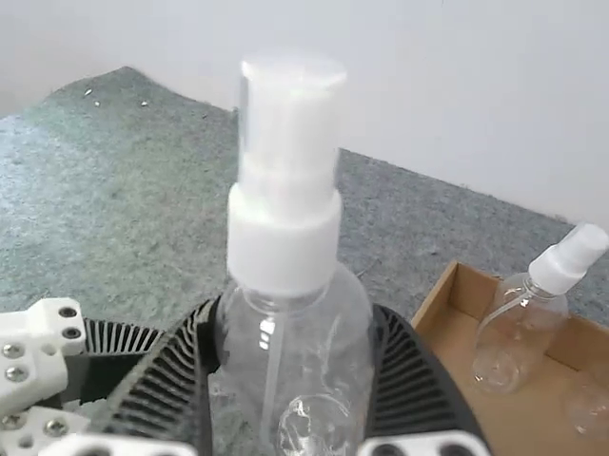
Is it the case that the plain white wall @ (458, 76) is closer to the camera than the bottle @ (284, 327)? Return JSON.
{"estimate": false}
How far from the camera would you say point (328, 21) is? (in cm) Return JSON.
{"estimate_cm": 46.5}
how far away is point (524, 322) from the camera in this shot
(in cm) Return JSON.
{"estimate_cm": 26.3}
